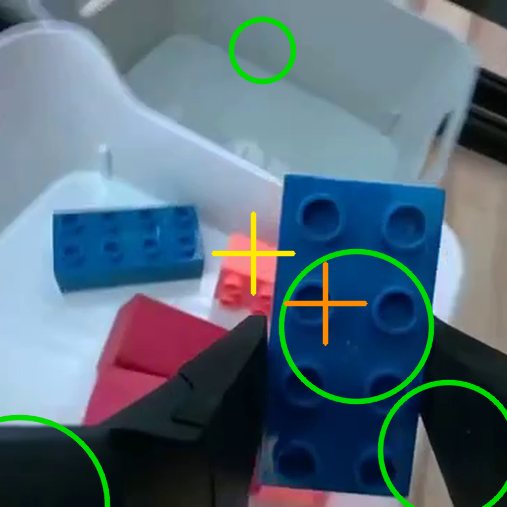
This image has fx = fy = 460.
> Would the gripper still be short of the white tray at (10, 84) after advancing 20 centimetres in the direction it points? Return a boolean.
False
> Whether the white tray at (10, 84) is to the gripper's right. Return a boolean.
False
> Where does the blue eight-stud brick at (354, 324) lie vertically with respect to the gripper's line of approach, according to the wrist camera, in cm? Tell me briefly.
Looks like 1.2 centimetres up.
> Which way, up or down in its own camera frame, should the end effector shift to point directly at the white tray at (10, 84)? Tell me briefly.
In the picture, up.
